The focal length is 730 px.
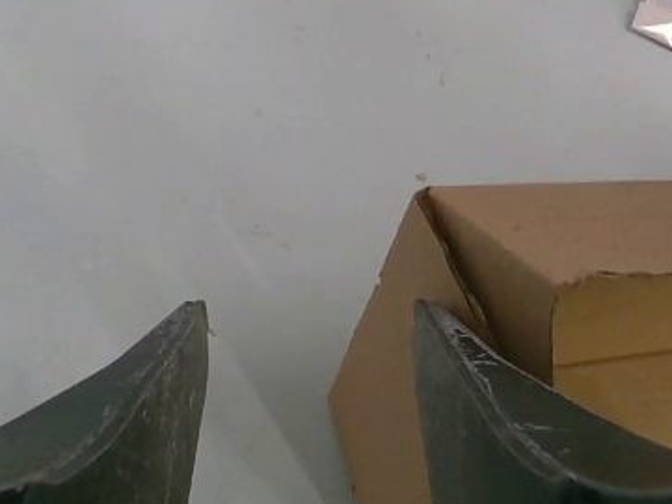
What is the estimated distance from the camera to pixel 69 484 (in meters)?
0.066

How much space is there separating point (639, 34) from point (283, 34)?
0.197 m

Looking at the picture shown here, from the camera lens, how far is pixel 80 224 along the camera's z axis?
23.2 cm

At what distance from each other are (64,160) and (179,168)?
39 mm

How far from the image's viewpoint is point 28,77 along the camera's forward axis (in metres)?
0.257

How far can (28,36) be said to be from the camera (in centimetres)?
26.7

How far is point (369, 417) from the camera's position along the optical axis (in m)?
0.194

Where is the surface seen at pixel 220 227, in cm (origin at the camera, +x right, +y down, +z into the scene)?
(-4.0, -0.7, 24.5)

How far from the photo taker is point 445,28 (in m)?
0.337

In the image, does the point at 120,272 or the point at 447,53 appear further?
the point at 447,53

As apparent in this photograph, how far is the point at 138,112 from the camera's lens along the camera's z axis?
0.262m

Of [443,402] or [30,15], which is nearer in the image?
[443,402]

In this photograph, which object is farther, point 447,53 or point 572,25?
point 572,25

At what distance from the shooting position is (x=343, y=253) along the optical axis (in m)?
0.252

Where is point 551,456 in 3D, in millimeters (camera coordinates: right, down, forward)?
(21, 20, 74)

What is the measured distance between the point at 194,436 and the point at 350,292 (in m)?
0.121

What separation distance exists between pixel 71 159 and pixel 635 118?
9.86 inches
